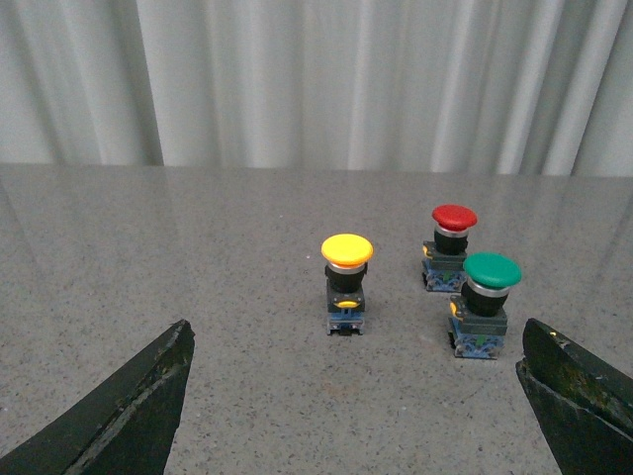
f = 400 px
**Question:** Based on this photo, what's the distance between the red button at pixel (x=451, y=248) and the yellow button at pixel (x=346, y=282), in cm? Reply in plain English.
**Answer:** Just about 11.6 cm.

**Question:** The spot at pixel (x=422, y=52) and the red button at pixel (x=451, y=248): which one is nearer to the camera? Reply in plain English.
**Answer:** The red button at pixel (x=451, y=248) is closer.

**Question:** Could you estimate how much farther the spot at pixel (x=251, y=205) is from the camera than the green button at pixel (x=485, y=303), in cm? Reply in plain English.
**Answer:** Roughly 26.3 cm.

**Question:** What is the distance between the spot at pixel (x=422, y=52) and the spot at pixel (x=34, y=56), measured point to point, in cm? Reply in plain English.
**Answer:** 59.4 cm

**Question:** The spot at pixel (x=566, y=314) or the yellow button at pixel (x=346, y=282), farther from camera? Reply in plain English.
**Answer:** The more distant is the spot at pixel (x=566, y=314).

**Question:** For the log: distance between the green button at pixel (x=485, y=303) and the spot at pixel (x=260, y=122), in cm? Reply in plain English.
**Answer:** It's about 47.6 cm.

**Question:** Depth reading at the spot at pixel (x=540, y=173), in cm? Reply in plain English.
**Answer:** Close to 68.4 cm.

**Question:** What depth does the camera see the spot at pixel (x=34, y=56) at, in cm? Reply in plain English.
**Answer:** I'd say 59.9 cm.

